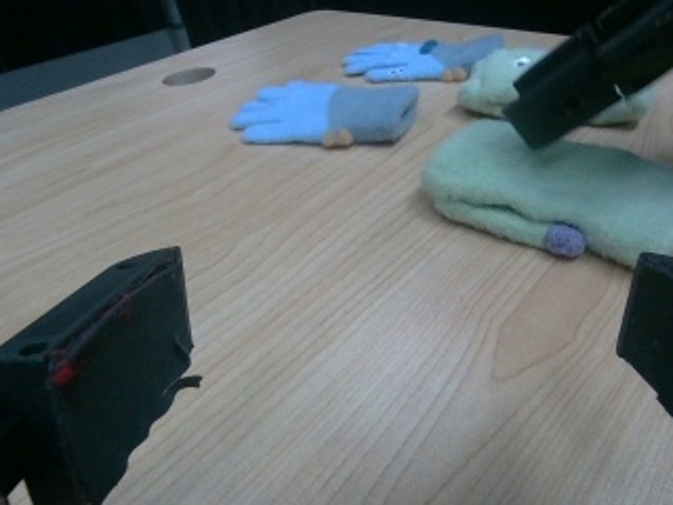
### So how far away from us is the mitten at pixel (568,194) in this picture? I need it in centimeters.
Roughly 18.4 centimeters.

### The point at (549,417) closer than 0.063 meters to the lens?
no

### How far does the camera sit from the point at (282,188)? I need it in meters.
About 0.254 meters from the camera.

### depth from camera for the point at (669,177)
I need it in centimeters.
Maybe 18.3 centimeters.

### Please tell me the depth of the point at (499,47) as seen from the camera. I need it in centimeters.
It's 34.8 centimeters away.

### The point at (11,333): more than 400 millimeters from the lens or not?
no

